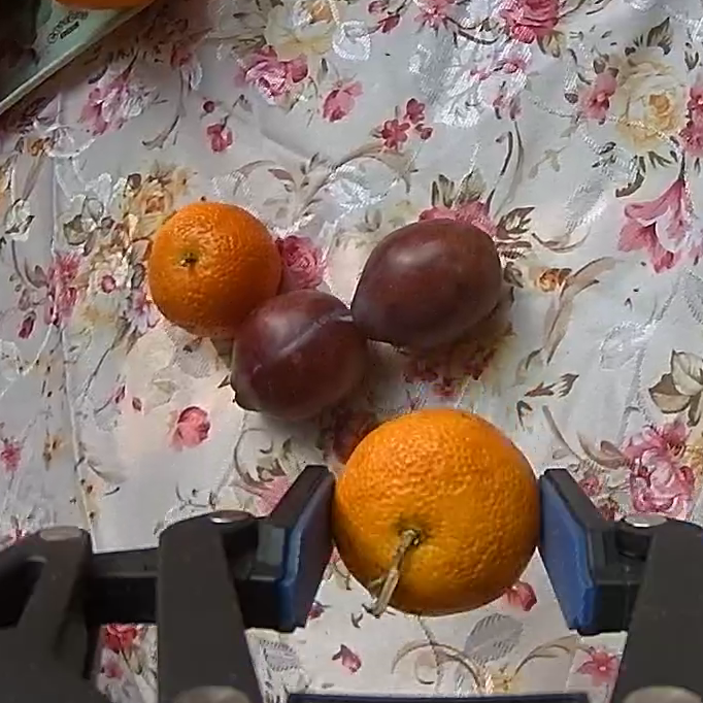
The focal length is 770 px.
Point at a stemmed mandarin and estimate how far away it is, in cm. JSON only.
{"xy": [434, 511], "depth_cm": 11.5}
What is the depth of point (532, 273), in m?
0.218
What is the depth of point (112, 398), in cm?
23.6
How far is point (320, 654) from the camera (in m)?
0.210
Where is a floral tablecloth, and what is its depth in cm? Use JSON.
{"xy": [628, 35], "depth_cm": 22.1}
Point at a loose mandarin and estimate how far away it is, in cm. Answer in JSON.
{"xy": [212, 267], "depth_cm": 20.7}
